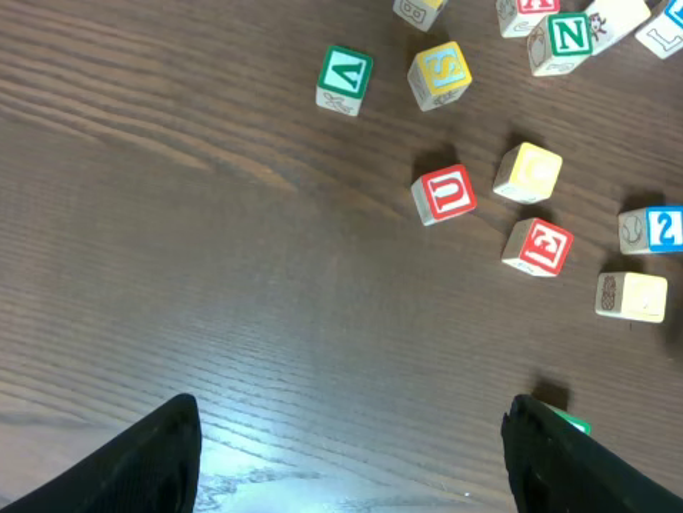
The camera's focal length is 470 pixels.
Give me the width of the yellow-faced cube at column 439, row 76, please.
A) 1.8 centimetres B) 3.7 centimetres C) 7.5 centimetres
B
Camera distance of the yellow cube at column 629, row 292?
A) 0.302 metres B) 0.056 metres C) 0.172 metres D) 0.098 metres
A
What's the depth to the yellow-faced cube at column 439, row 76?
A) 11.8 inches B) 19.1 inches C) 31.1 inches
A
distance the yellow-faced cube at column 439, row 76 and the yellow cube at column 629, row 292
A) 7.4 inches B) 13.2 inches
A
